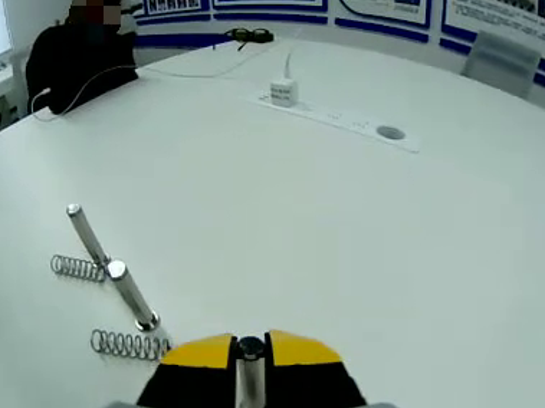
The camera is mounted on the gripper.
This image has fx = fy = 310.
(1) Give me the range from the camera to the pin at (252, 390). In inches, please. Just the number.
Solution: 4.6
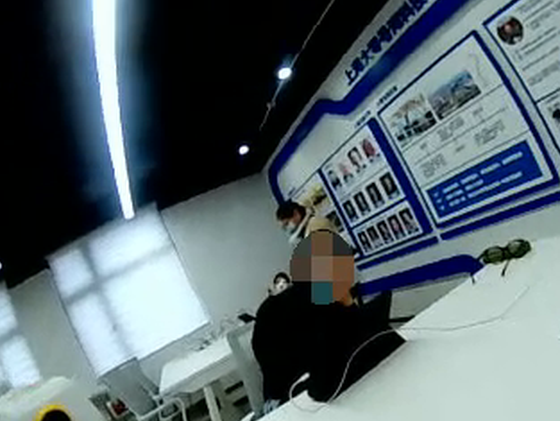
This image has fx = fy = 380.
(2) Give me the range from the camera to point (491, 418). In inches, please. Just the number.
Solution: 12.0
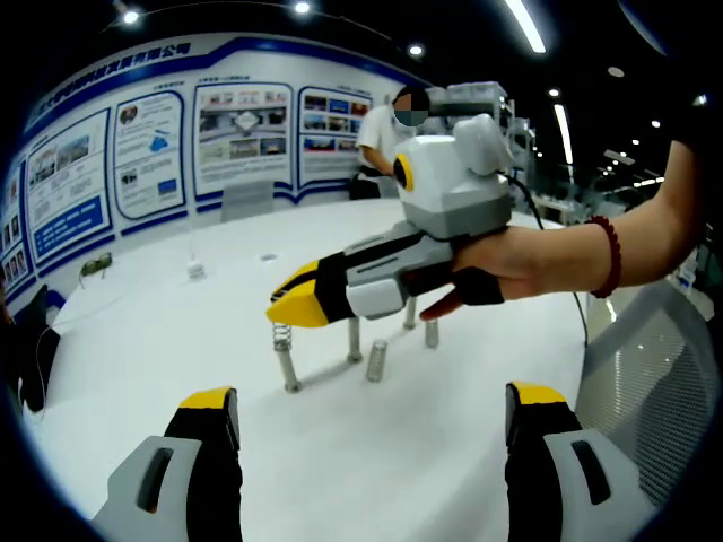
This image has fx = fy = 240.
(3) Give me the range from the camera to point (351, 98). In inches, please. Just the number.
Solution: 85.4
